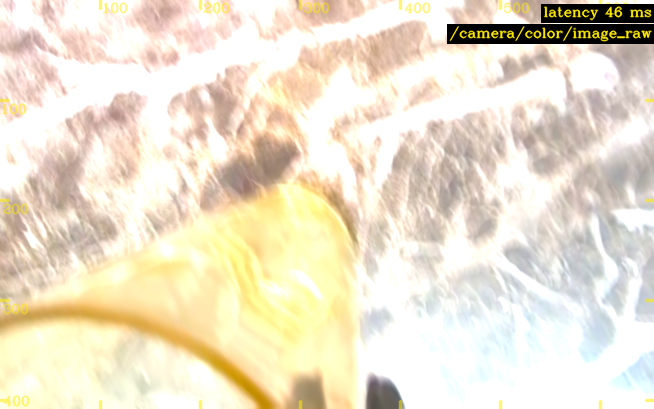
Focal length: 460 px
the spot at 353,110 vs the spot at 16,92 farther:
the spot at 16,92
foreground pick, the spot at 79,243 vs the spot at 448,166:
the spot at 448,166
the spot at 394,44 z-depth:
0.191m
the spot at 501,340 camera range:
0.206m
